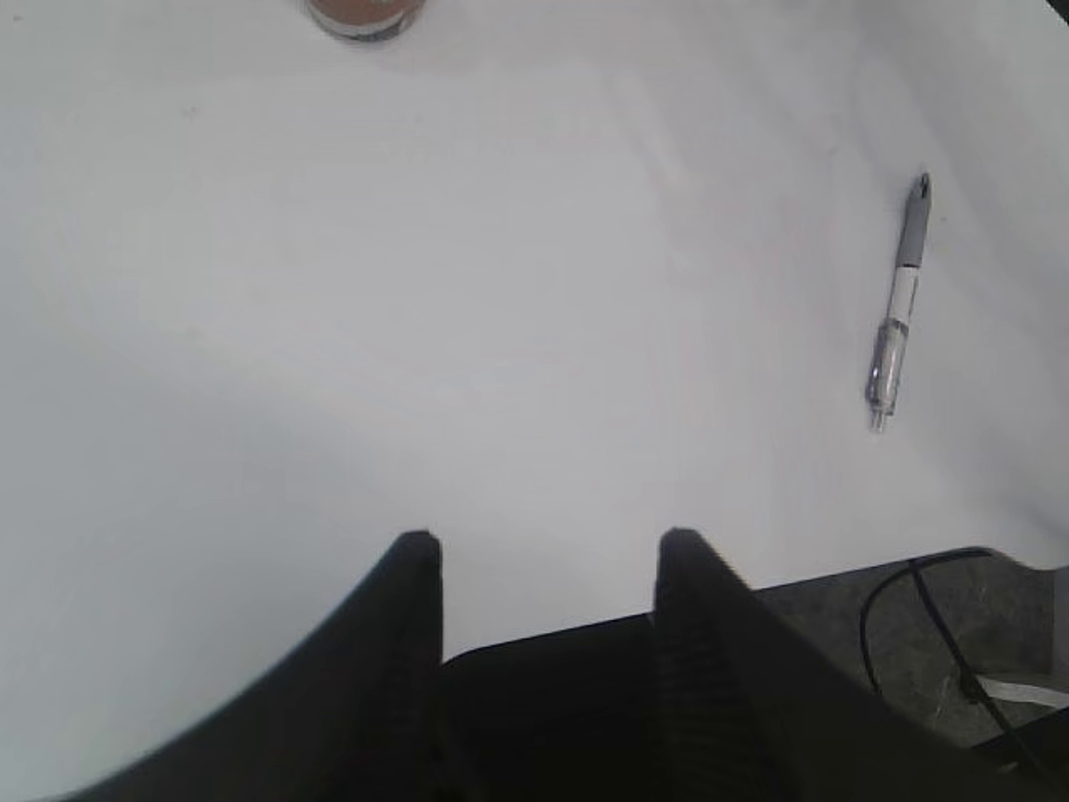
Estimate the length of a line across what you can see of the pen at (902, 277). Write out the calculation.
Actual size ≈ 14.7 cm
Edges: (874, 429), (922, 175)
Size in pixels = √((922 − 874)² + (429 − 175)²) = 258 px
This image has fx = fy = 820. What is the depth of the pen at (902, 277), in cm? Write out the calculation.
Distance = focal length × actual size ÷ size in pixels = 820 × 14.7 ÷ 258 = 46.7 cm
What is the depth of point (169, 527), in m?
0.358
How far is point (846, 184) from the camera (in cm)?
45.8
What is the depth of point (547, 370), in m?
0.409
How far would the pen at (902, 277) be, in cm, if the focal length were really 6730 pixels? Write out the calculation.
Distance = focal length × actual size ÷ size in pixels = 6730 × 14.7 ÷ 258 = 383.5 cm
